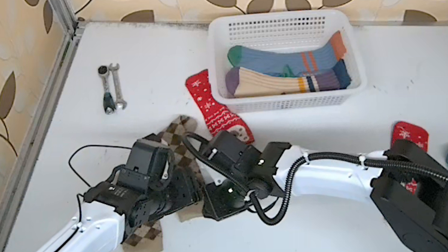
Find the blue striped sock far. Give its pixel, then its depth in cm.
(334, 49), 109.5 cm
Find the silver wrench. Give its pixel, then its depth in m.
(113, 69), 1.133 m
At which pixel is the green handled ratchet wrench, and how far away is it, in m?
(110, 105), 1.043 m
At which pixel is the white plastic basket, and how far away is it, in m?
(258, 61), 1.129 m
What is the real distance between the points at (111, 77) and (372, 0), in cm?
72.2
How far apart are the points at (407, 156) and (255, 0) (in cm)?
75.0
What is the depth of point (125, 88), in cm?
109.0
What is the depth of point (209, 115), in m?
1.035
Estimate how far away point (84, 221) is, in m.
0.562
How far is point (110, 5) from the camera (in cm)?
121.6
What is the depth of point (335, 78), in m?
1.073
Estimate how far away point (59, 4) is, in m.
1.200
